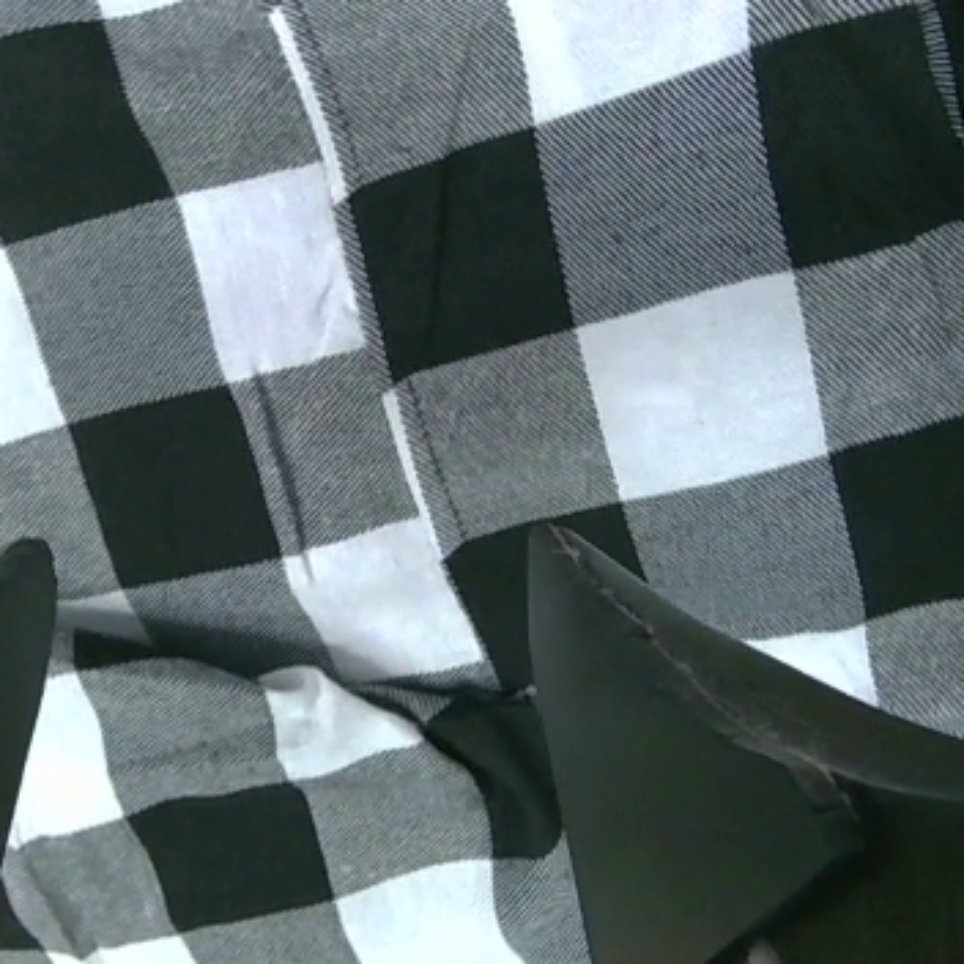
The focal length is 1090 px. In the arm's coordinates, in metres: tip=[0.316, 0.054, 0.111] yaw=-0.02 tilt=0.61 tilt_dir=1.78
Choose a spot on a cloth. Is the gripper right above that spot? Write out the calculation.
Cloth: at (261, 179)
Spot straight below the gripper: (364, 399)
Error right in the image ~ -0.018 m
Error up in the image ~ 0.047 m
Image right, in the arm's axes = (cos(yaw), sin(yaw)) = (cos(-0.02), sin(-0.02)) = (1.000, -0.020)
Image up, in the arm's axes = (-sin(yaw), cos(yaw)) = (0.020, 1.000)
Move = error right * image right + error up * image up = -0.018 * (1.000, -0.020) + 0.047 * (0.020, 1.000) = (-0.017, 0.047) m
Target = tip + move = (0.316, 0.054) + (-0.017, 0.047) = (0.299, 0.101) m
Length of the move = sqrt((-0.017)**2 + 0.047**2) = 0.050 m
Lined up (within 0.02 m)? 0.050 >= 0.02, so no
